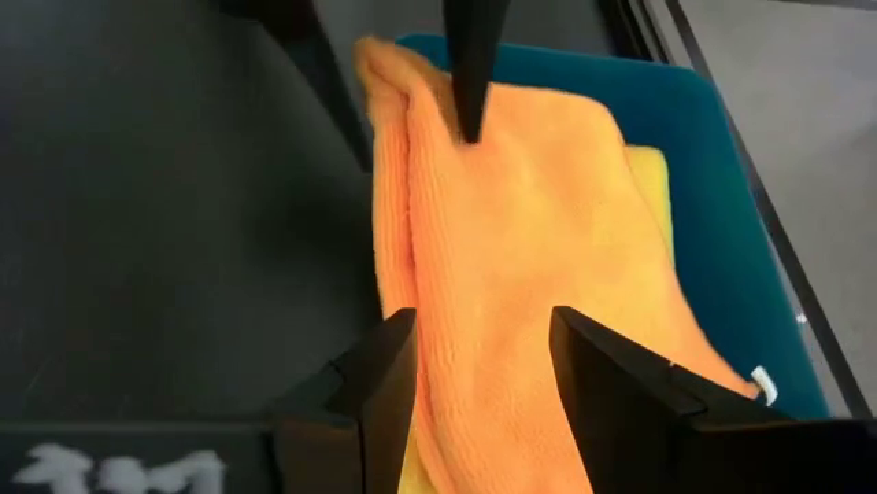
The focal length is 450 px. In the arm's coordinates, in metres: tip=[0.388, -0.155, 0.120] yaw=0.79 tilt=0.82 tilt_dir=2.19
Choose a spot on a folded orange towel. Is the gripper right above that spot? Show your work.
Folded orange towel: pixel (507, 235)
Going straight down, the gripper lands at: (454, 357)
Error right in the image ~ 0.024 m
Error up in the image ~ 0.049 m
Image right, in the arm's axes = (cos(yaw), sin(yaw)) = (cos(0.79), sin(0.79)) = (0.704, 0.710)
Image up, in the arm's axes = (-sin(yaw), cos(yaw)) = (-0.710, 0.704)
Move = error right * image right + error up * image up = 0.024 * (0.704, 0.710) + 0.049 * (-0.710, 0.704) = (-0.018, 0.052) m
New position = tip + move = (0.388, -0.155) + (-0.018, 0.052) = (0.370, -0.103) m
Distance to move = sqrt((-0.018)**2 + 0.052**2) = 0.055 m
Lined up (within 0.02 m)? 0.055 >= 0.02, so no
